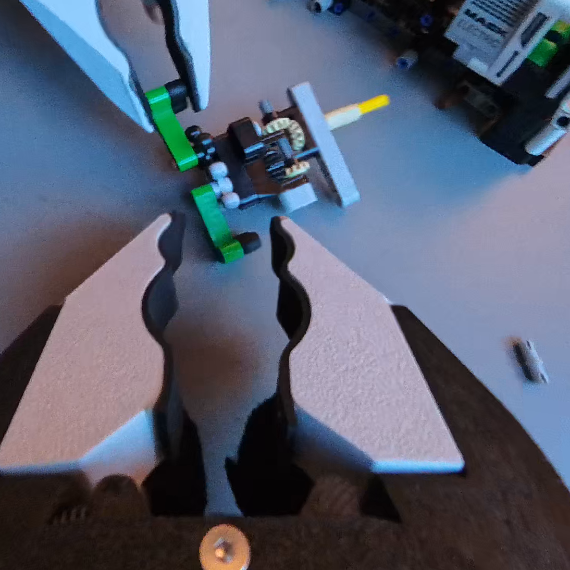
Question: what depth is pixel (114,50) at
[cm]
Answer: about 13.4 centimetres

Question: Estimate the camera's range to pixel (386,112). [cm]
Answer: about 20.8 centimetres

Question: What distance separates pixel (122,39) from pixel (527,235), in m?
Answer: about 0.214 metres

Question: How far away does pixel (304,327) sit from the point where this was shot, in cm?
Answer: about 9.1 centimetres

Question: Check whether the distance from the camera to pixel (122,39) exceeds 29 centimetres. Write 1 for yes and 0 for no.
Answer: 0

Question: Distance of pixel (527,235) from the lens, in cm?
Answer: about 19.6 centimetres

